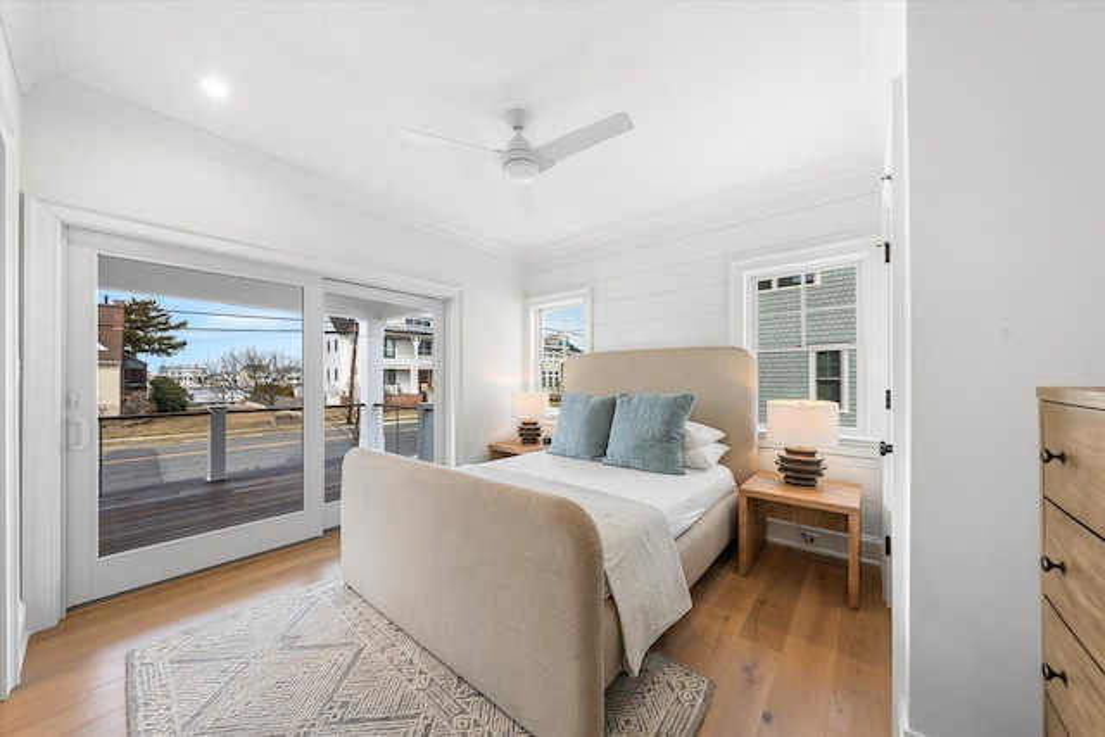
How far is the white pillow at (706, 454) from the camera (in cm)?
282.4
